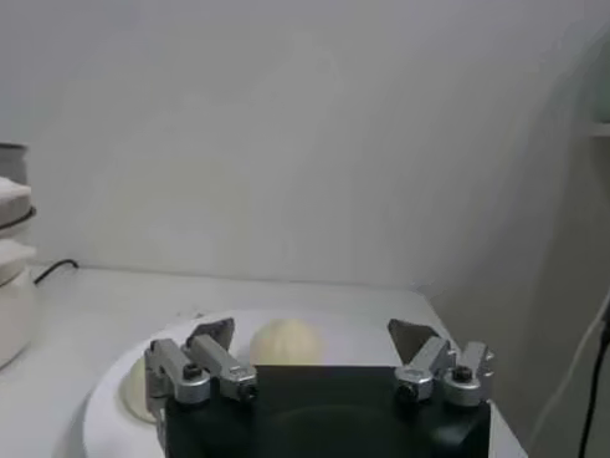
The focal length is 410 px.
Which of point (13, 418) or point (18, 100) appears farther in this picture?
point (18, 100)

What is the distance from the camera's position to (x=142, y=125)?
65.2 cm

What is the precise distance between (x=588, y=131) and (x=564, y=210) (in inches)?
4.78

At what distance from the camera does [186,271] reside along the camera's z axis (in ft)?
2.309

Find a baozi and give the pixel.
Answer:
[286, 342]

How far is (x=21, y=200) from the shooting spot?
390mm

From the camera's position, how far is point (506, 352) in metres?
0.701

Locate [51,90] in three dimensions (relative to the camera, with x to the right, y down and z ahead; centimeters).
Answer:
(-42.0, -22.9, 65.8)

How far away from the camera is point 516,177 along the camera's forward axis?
2.074ft

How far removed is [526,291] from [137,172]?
2.199 feet

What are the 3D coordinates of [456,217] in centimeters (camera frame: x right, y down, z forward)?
(24.1, -1.9, 65.3)

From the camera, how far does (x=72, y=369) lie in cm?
42.8

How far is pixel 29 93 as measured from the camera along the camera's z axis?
66.3cm

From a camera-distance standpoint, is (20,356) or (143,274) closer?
(20,356)

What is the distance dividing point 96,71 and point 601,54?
759 millimetres

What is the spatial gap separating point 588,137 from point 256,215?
1.697 ft

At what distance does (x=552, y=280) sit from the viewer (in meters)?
0.664

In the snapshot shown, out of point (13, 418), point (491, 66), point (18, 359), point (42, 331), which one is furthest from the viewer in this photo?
point (491, 66)
